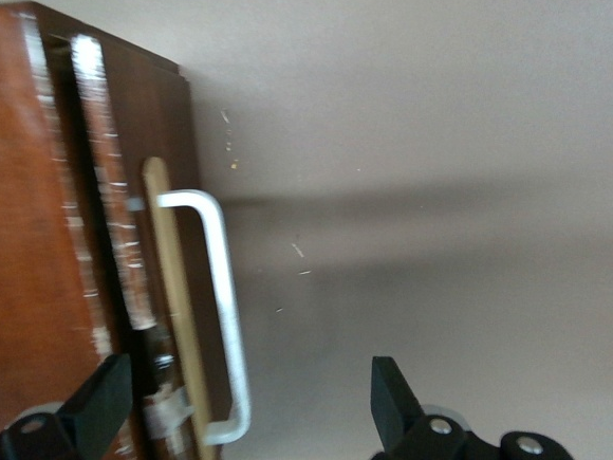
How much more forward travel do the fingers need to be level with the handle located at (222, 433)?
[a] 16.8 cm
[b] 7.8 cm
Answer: b
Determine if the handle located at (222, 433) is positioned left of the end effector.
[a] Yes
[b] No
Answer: a
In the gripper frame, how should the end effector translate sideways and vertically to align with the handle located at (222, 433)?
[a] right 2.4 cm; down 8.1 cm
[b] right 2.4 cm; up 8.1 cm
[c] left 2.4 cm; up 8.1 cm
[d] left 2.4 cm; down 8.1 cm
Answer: d
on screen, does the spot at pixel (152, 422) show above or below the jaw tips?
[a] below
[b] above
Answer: a
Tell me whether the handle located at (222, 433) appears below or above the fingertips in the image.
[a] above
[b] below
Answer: b
